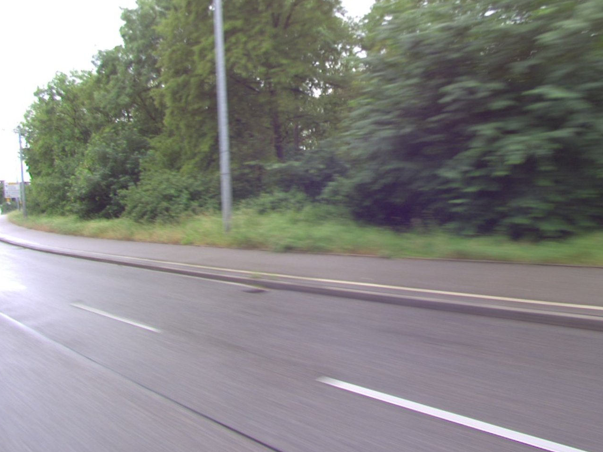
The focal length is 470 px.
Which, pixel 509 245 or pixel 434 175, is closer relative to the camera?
pixel 509 245

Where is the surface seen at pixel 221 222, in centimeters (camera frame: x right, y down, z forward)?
(-292, -11, 1720)

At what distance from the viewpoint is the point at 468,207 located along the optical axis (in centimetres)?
1123

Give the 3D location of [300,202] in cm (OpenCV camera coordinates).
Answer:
(-4, -90, 1815)

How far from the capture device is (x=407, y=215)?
16.9 meters

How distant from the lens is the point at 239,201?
860 inches

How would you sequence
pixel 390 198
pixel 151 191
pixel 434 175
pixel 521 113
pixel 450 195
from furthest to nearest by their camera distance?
pixel 151 191
pixel 390 198
pixel 450 195
pixel 434 175
pixel 521 113

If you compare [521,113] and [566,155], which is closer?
[566,155]

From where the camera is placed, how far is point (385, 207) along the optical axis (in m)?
15.0

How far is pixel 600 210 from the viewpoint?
30.7 feet

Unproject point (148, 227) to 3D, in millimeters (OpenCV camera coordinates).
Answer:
(-7241, 50, 22489)

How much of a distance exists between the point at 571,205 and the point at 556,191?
562 millimetres

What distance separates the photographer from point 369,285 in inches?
327

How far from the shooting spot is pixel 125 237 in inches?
839

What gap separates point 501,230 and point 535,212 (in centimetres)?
184

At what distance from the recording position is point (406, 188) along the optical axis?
575 inches

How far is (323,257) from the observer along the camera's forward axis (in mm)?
12304

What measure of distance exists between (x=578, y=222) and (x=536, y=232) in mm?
837

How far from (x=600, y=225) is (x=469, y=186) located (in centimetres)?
288

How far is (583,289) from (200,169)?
2112 cm

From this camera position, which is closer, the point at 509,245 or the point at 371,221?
the point at 509,245

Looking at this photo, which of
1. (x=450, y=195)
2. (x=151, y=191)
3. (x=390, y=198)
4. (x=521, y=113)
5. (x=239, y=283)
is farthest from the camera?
(x=151, y=191)

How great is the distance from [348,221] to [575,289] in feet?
29.8
